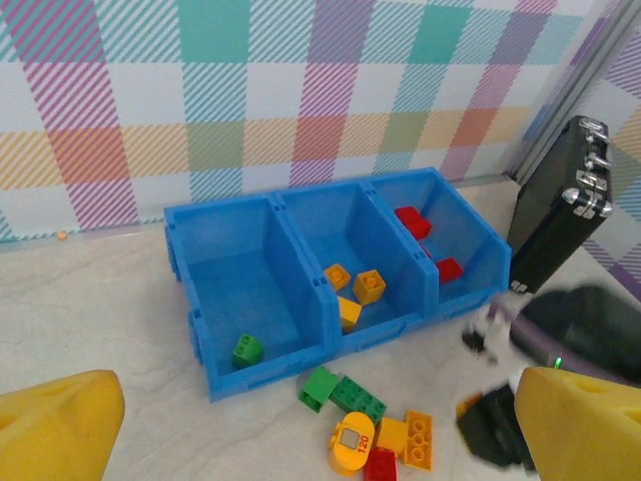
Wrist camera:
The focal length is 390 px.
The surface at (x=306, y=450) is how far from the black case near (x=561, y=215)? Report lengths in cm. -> Close to 46.1 centimeters.
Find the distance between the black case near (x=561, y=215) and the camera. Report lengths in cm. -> I'd say 54.8 centimeters.
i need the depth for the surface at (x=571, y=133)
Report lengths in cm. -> Estimated at 67.3 centimeters.
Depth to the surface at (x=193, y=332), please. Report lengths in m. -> The surface at (x=193, y=332) sits about 0.428 meters away.
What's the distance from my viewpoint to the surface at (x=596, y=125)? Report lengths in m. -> Roughly 0.678 meters.
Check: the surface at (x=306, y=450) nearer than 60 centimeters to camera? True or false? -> true
